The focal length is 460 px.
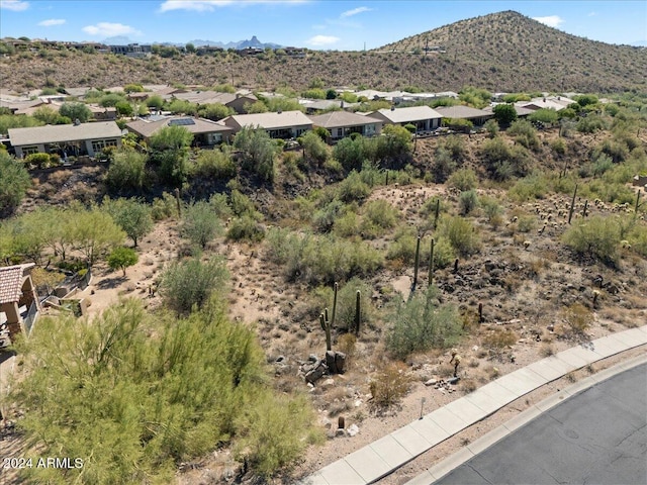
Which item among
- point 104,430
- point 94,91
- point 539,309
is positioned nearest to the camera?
point 104,430

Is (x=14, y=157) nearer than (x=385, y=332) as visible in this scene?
No

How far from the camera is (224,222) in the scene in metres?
38.5

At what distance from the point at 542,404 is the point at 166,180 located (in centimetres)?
3736

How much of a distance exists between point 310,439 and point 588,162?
58.3m

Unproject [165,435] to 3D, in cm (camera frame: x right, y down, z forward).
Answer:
(-400, 489, 1159)

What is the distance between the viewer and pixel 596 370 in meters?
17.7

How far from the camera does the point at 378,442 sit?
14.2 meters

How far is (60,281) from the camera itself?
25.7m

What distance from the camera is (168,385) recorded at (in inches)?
495

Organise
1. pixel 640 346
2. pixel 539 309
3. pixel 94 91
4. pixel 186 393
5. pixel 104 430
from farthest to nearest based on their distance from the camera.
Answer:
pixel 94 91, pixel 539 309, pixel 640 346, pixel 186 393, pixel 104 430

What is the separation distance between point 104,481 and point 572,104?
82670mm

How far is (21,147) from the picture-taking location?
1647 inches

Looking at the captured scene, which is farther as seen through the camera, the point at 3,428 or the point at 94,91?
the point at 94,91

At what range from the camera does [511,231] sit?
3316cm

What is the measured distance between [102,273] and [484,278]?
913 inches

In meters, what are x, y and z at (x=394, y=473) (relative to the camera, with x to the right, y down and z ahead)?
(2.03, 6.58, 13.06)

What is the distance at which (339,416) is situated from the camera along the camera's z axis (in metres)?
15.5

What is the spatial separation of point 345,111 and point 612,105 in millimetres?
47435

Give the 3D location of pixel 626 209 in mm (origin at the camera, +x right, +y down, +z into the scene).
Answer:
(25557, -2773, 38719)

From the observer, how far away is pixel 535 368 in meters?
17.8

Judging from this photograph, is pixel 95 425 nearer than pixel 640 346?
Yes

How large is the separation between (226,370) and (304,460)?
3.65 meters
